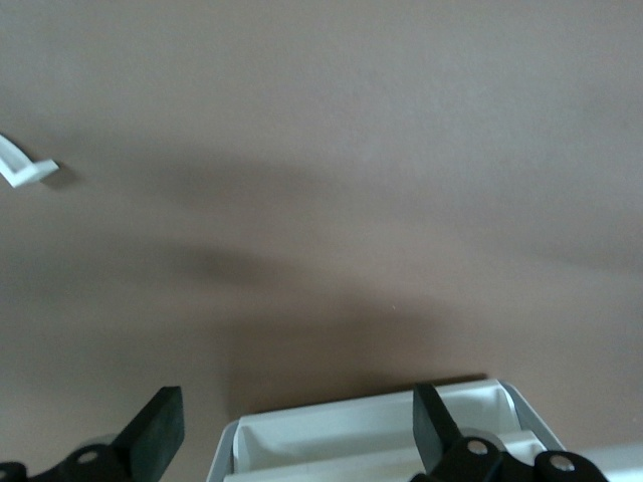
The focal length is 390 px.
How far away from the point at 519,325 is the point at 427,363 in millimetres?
92

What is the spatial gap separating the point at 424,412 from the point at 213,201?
244 millimetres

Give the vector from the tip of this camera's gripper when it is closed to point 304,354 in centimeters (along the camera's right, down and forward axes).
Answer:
(-0.8, 3.9, 19.5)

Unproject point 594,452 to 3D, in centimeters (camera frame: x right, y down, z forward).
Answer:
(27.9, 21.4, 39.9)

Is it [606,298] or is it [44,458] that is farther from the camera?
[44,458]

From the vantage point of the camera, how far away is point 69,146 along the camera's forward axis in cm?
30.3

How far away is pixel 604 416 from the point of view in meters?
0.388

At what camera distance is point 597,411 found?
1.267ft

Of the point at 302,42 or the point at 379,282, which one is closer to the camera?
the point at 302,42

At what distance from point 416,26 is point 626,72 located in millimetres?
170

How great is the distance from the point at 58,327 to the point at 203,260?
148 millimetres

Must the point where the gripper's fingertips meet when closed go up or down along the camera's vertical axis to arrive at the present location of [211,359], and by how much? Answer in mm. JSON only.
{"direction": "down", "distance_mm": 43}

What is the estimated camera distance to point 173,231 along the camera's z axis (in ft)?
1.062

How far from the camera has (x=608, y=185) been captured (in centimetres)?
32.6

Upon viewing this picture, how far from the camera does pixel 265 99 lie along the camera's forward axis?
298mm

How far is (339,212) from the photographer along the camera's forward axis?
1.063 ft

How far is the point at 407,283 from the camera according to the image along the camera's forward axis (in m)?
0.343

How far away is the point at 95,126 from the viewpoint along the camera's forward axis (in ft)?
0.981

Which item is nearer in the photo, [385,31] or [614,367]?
[385,31]

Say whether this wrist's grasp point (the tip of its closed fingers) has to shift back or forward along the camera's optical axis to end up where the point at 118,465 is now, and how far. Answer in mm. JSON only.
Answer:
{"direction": "back", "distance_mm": 65}

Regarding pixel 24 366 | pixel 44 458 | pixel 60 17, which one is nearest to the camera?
pixel 60 17

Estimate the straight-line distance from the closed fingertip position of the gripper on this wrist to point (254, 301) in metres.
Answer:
0.187

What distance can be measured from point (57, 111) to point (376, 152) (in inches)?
9.76

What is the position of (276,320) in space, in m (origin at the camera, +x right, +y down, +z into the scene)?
(-0.043, 0.068, 0.349)

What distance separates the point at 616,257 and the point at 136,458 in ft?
1.289

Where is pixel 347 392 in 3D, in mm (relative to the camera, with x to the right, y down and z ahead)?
(21, 140, 371)

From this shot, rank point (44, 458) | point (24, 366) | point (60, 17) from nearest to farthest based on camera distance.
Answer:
1. point (60, 17)
2. point (24, 366)
3. point (44, 458)
